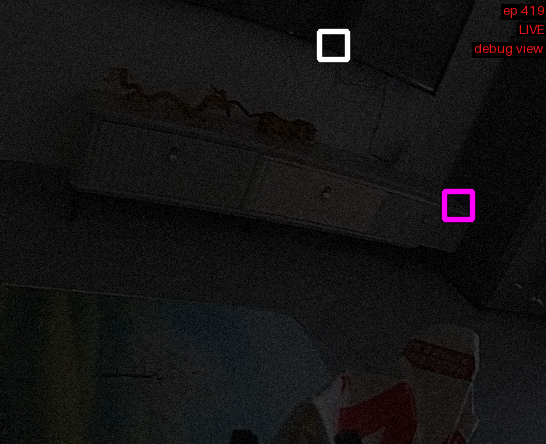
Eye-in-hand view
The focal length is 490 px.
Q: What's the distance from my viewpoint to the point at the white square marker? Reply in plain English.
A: Roughly 1.92 metres.
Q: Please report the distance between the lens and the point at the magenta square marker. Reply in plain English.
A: It's roughly 2.31 metres from the lens.
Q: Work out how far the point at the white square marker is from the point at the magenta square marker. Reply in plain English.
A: Somewhere around 1.01 metres.
